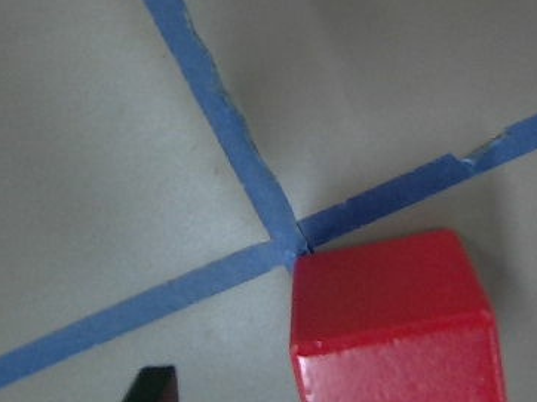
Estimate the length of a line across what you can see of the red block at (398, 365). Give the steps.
True span: about 4.8 cm
Endpoints: (295, 380), (501, 352)
Span in pixels = sqrt((501 - 295)^2 + (380 - 352)^2) = 208 px
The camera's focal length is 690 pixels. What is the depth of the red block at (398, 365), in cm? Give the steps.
Distance from the camera = focal length * true span / span in pixels = 690 * 4.8 / 208 = 15.9 cm
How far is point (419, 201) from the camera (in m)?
0.202
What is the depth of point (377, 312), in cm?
16.8
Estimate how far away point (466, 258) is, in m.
0.187
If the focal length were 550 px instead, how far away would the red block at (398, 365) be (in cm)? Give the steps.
Distance from the camera = focal length * true span / span in pixels = 550 * 4.8 / 208 = 12.7 cm
